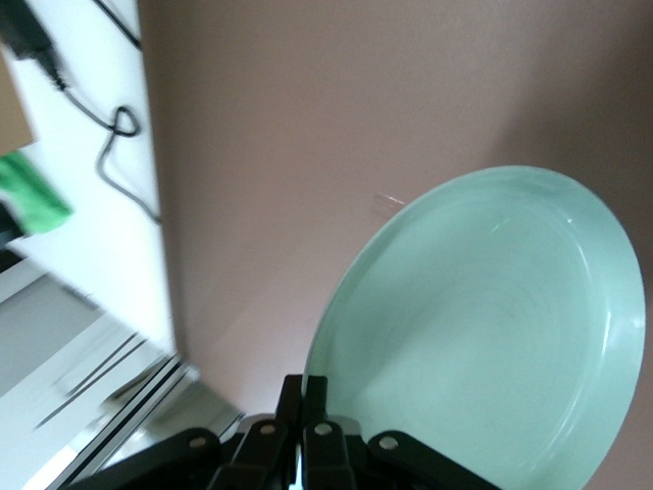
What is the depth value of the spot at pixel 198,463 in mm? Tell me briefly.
It's roughly 104 mm from the lens.
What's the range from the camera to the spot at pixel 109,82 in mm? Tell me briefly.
416 mm.
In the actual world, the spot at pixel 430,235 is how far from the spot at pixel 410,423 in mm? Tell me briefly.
approx 93 mm
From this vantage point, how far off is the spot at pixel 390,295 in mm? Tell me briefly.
That's 164 mm.
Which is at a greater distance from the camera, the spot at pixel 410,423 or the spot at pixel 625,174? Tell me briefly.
The spot at pixel 625,174, by depth.
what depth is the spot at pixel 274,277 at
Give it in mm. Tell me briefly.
Roughly 486 mm from the viewpoint.
